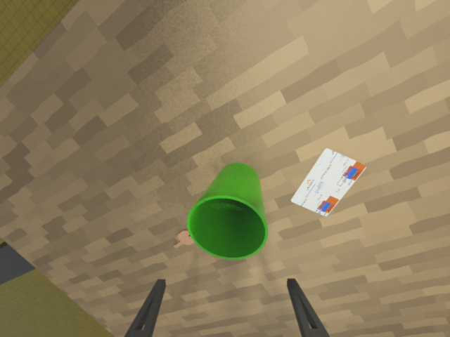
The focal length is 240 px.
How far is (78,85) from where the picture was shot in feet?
0.997

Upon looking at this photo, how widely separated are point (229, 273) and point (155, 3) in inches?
15.60

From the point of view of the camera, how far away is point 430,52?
225 millimetres

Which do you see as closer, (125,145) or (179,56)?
(179,56)

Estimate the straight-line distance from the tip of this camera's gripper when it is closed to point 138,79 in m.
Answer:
0.256

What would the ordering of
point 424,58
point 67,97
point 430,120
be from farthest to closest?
point 67,97 > point 430,120 > point 424,58

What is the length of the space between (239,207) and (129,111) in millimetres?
190

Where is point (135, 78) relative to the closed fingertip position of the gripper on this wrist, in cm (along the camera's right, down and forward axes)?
(-10.7, -16.2, 17.2)

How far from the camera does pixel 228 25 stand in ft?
0.802

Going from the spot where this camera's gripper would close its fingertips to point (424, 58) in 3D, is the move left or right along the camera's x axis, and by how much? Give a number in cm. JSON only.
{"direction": "right", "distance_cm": 18.8}

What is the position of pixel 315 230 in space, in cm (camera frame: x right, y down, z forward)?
(12.8, 8.8, 34.1)

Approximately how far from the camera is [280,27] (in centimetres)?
23.7

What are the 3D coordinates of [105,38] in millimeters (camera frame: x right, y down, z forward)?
(-134, -147, 271)

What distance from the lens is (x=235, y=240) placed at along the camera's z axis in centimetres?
27.7

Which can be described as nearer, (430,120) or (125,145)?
(430,120)

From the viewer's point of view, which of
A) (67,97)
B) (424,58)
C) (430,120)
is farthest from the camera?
(67,97)

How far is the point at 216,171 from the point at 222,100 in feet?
0.312

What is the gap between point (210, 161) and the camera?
0.320m

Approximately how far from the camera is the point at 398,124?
0.259 metres

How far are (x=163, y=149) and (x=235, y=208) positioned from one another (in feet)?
0.413

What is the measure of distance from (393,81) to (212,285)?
1.325 feet

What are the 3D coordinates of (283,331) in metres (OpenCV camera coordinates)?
(0.111, 0.311, 0.460)

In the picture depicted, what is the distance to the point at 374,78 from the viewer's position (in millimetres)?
243

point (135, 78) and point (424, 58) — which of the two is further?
point (135, 78)

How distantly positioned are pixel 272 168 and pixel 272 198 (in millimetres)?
45

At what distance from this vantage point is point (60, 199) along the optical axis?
40.3cm
